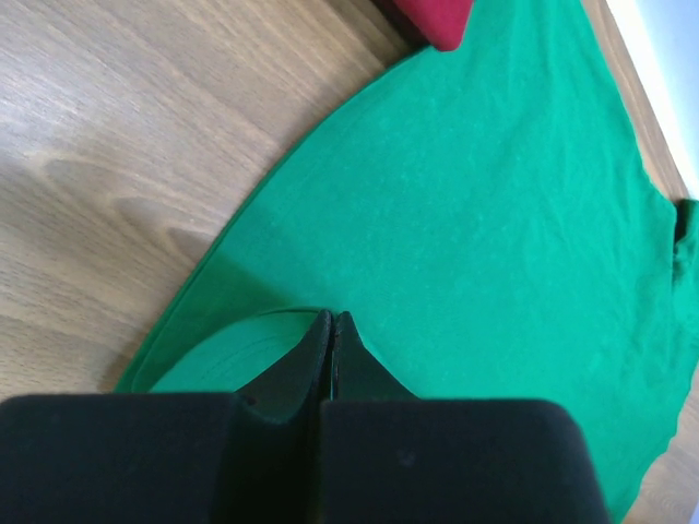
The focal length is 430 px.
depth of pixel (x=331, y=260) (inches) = 9.1
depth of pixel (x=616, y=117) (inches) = 13.5
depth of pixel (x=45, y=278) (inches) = 6.5
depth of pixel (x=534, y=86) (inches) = 11.4
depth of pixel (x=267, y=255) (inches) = 8.3
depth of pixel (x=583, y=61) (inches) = 12.2
